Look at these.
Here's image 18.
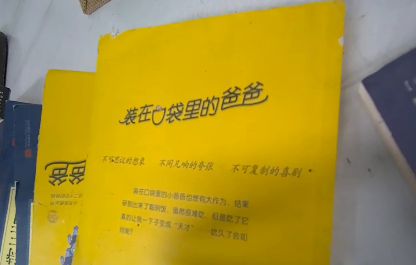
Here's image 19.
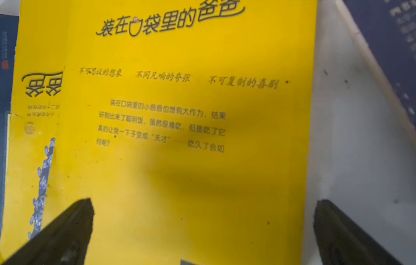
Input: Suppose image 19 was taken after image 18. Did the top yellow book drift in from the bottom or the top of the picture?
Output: the bottom
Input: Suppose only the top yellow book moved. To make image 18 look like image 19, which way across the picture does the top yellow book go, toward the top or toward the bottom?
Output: toward the top
